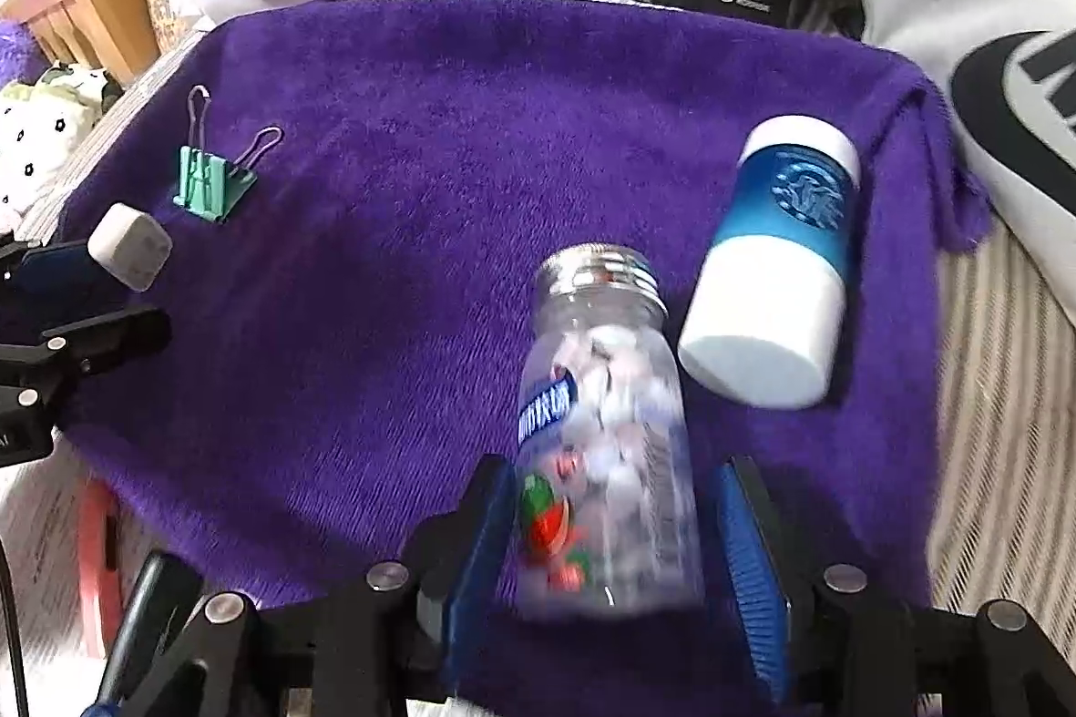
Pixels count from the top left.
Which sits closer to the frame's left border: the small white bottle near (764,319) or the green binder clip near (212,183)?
the green binder clip

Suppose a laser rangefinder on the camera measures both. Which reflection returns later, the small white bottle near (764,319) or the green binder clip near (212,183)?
the green binder clip

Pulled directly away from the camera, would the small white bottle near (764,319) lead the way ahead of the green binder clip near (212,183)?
no

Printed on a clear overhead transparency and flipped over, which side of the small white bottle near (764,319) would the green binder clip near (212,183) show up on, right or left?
right

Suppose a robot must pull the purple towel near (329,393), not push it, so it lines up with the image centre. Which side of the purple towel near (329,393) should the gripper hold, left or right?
right

